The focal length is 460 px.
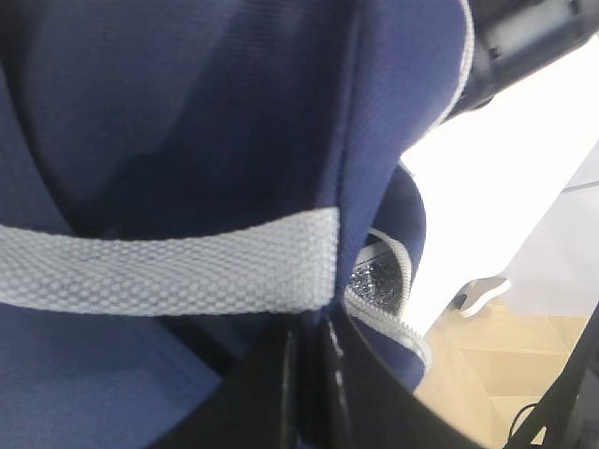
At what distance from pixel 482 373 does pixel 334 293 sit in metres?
1.618

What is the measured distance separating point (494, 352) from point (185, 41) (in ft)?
5.505

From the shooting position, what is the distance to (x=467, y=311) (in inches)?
53.87

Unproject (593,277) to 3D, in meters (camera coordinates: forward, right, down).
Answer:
(1.130, 0.716, 0.166)

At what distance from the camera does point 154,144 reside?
0.402ft

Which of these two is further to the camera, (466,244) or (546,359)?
(546,359)

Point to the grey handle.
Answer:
(159, 270)

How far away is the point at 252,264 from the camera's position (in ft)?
0.330

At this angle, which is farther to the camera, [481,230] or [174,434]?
[481,230]

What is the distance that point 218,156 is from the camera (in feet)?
0.401

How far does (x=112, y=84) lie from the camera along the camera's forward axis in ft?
0.391

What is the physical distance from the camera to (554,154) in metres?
0.527

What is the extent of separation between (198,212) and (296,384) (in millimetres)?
54

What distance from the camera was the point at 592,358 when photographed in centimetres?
50.6

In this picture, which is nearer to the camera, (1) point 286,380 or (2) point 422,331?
(1) point 286,380

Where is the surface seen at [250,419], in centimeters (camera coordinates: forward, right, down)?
(6.7, -0.7, 3.0)

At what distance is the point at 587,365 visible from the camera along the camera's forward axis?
0.502m
